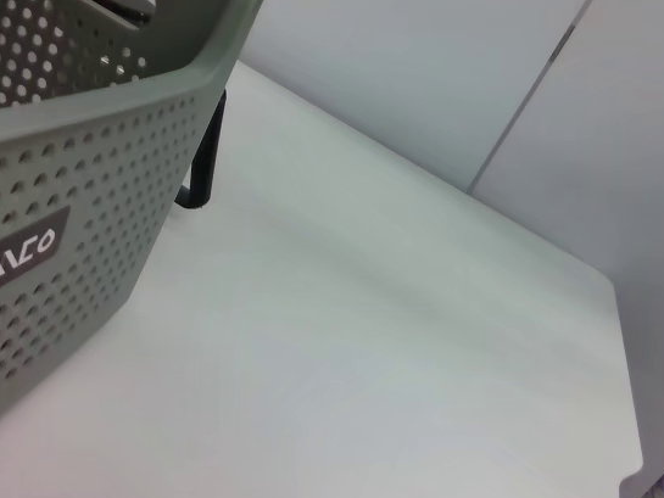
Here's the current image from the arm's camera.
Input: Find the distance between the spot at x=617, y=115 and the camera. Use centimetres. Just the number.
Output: 81
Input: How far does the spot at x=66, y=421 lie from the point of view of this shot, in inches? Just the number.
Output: 13
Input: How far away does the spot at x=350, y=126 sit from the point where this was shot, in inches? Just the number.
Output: 36
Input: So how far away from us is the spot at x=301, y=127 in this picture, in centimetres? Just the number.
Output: 81
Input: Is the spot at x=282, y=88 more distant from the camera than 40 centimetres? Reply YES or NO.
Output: YES
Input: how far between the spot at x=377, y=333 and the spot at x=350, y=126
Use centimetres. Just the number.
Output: 46
